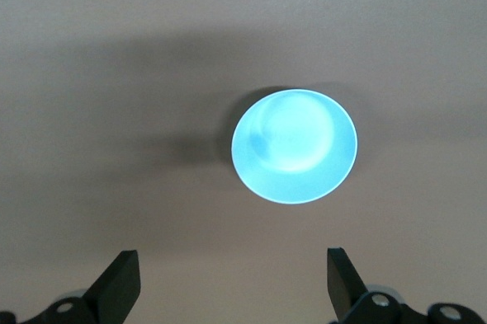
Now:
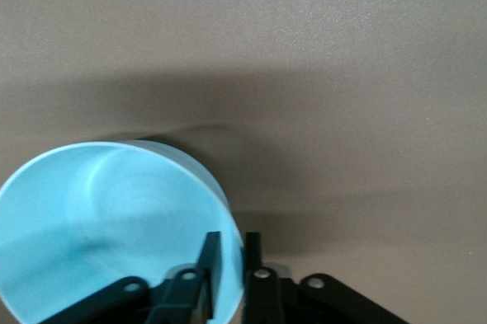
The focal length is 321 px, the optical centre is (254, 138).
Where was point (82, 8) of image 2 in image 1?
[272, 15]
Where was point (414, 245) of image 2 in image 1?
[433, 143]
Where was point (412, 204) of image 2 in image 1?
[434, 120]
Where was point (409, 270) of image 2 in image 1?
[429, 156]
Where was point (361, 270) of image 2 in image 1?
[403, 156]
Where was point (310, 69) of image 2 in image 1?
[388, 48]
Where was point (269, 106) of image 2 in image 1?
[365, 68]
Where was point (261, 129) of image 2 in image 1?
[359, 80]
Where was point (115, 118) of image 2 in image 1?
[282, 73]
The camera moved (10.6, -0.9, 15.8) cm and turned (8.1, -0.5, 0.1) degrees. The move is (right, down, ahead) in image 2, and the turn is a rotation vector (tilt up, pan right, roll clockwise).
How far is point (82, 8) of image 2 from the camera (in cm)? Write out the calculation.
In image 1: (272, 15)
Lens distortion: small
Without the rotation = (272, 15) rotated by (-8.1, 0.5, -0.1) degrees = (274, 65)
Disparity in x = 274 - 82 = 192 px
Pixels from centre = 274 - 254 = 20 px
Depth = (focal length * move right - pixels from centre * move ahead) / disparity = (321 * 10.6 - 20 * 15.8) / 192 = (3402.6 - 316) / 192 = 3086.6 / 192 = 16.1 cm
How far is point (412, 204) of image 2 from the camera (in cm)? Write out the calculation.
In image 1: (434, 120)
Lens distortion: small
Without the rotation = (434, 120) rotated by (-8.1, 0.5, -0.1) degrees = (438, 165)
Disparity in y = 165 - 204 = -39 px
Pixels from centre = 165 - 138 = 27 px
Depth = (focal length * move down - pixels from centre * move ahead) / disparity = (321 * (-0.9) - 27 * 15.8) / (-39) = (-288.9 - 426.6) / (-39) = -715.5 / (-39) = 18.3 cm
